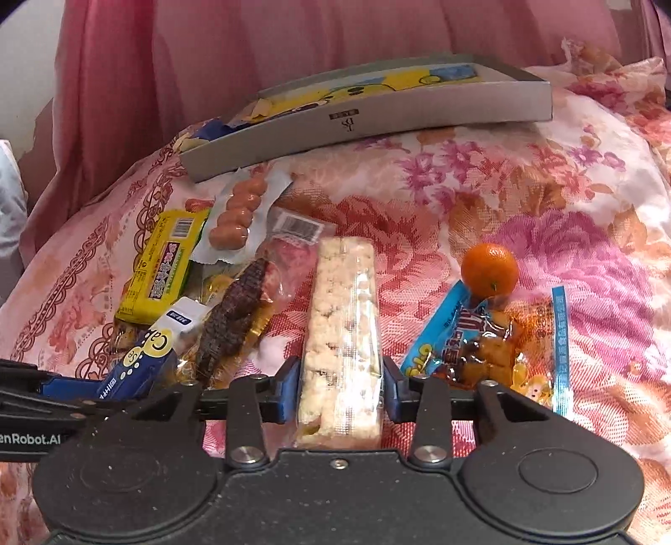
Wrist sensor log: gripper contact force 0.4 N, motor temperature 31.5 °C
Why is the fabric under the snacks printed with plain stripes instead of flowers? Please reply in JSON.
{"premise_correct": false, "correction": "The fabric has a floral print, not plain stripes."}
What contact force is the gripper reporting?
The gripper is reporting a contact force of 0.4 N.
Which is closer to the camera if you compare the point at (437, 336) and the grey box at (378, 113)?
the point at (437, 336)
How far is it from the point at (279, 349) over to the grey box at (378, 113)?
approximately 0.191 meters
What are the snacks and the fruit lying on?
They are lying on a pinkish patterned fabric that looks like bedding.
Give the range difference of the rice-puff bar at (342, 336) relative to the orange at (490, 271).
approximately -0.035 meters
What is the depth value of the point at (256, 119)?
approximately 0.390 meters
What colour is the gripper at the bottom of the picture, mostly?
The gripper is mostly black.
